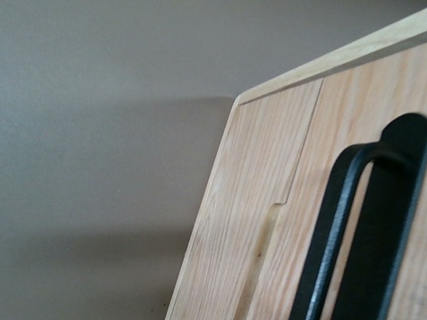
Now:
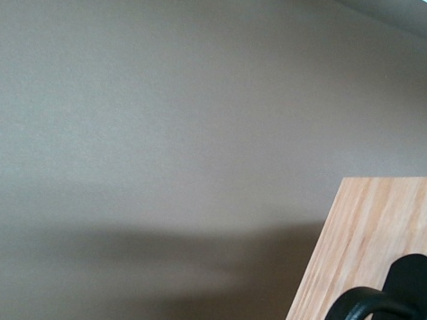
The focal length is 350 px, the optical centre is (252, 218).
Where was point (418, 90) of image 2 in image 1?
out of view
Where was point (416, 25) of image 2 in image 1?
out of view
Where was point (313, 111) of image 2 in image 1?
out of view
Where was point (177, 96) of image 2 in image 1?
out of view
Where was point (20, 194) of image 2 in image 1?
out of view
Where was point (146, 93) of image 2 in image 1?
out of view
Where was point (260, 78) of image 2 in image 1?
out of view
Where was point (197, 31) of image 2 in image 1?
out of view
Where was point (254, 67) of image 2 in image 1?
out of view
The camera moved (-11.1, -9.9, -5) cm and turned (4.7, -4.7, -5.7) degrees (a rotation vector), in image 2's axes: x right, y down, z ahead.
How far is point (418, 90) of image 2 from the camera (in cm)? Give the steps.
Same point in image 1: out of view, so can't triangulate
Depth by eye ≈ 45.2 cm
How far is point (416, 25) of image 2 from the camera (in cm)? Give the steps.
Same point in image 1: out of view, so can't triangulate
Depth by eye ≈ 43.7 cm
